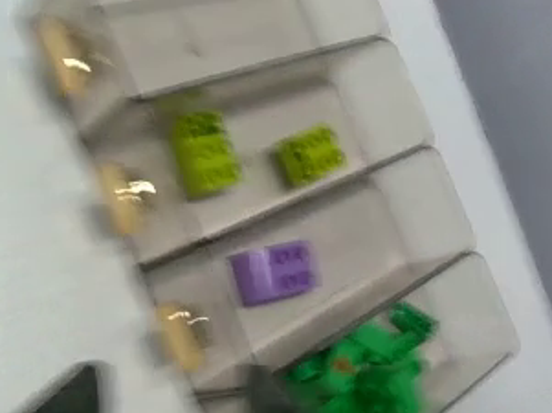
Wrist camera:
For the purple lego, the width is 0.03 metres.
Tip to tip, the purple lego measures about 0.05 metres.
